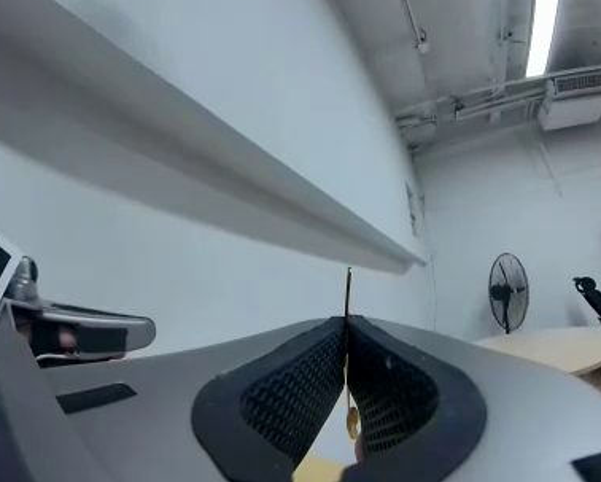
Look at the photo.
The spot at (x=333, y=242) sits 1.06 m from the camera.
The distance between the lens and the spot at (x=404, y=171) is 2.16 m.
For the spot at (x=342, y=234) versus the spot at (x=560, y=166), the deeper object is the spot at (x=560, y=166).
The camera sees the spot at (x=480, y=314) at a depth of 2.18 m.
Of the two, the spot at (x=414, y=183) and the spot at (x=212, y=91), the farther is the spot at (x=414, y=183).
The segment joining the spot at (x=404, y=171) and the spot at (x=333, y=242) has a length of 1.57 m.
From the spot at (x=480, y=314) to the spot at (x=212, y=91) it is 2.99 m.
